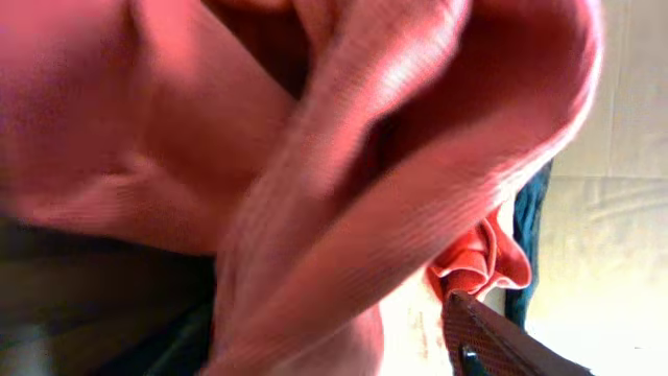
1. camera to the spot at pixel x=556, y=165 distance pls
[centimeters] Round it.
85
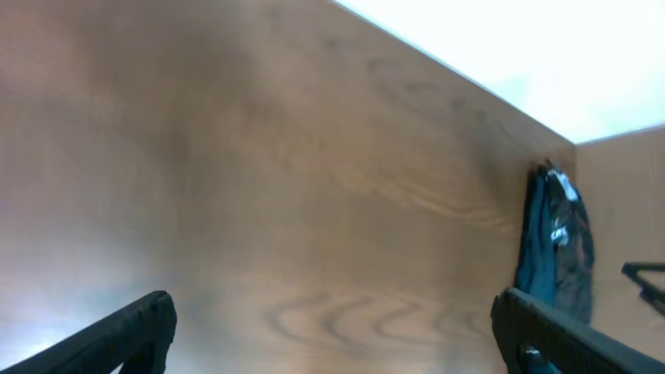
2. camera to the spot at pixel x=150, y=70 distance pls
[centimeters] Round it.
45
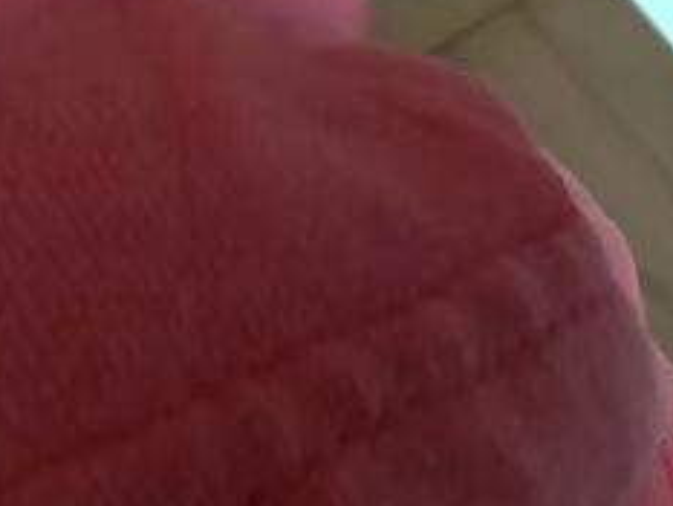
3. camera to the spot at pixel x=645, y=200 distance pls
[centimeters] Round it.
45
